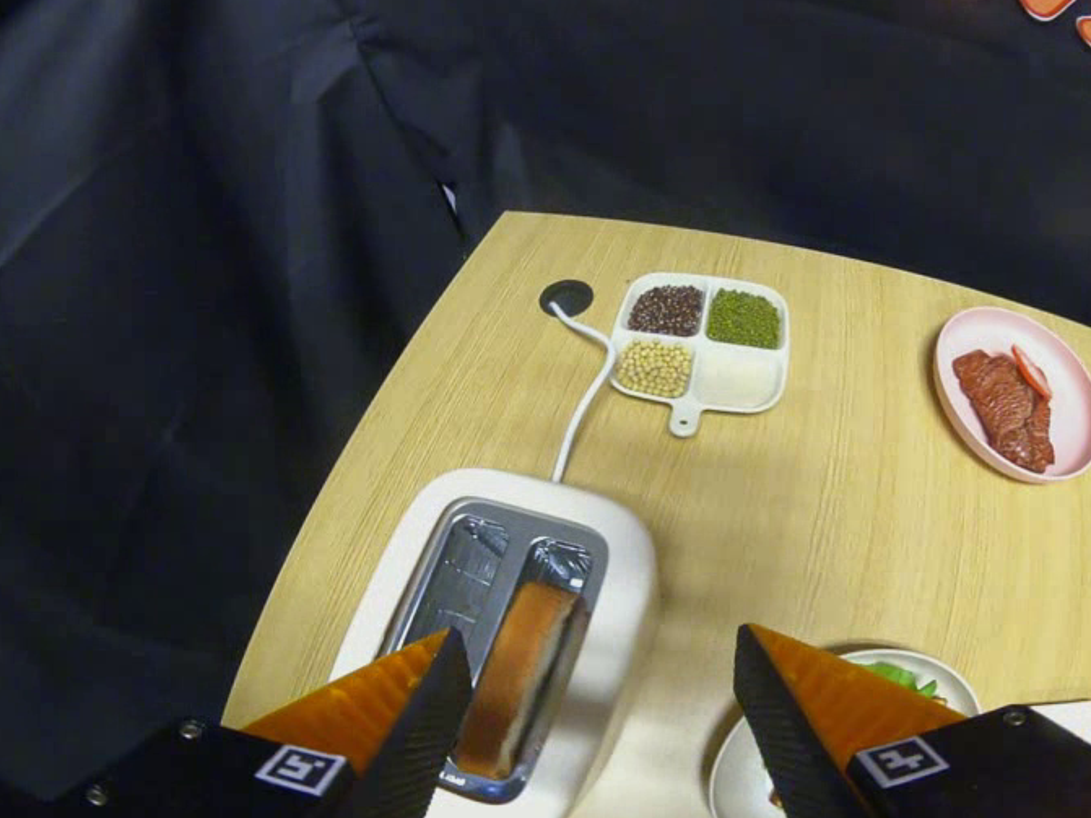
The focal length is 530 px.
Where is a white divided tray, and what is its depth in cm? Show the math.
Position in the image: (703, 345)
Opposite edges: (609, 348), (787, 365)
Size in pixels = √((787 - 609)² + (365 - 348)²) = 179 px
Real size ≈ 16.3 cm
Depth = focal length · real size / size in pixels = 530 · 16.3 / 179 = 48.3 cm
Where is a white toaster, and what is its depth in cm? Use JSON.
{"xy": [612, 630], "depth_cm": 20.7}
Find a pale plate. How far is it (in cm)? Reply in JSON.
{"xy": [742, 794], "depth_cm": 26.3}
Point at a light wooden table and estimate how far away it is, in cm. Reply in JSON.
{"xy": [849, 532], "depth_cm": 37.7}
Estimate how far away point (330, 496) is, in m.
0.44
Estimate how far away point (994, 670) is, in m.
0.29
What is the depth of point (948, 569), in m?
0.34
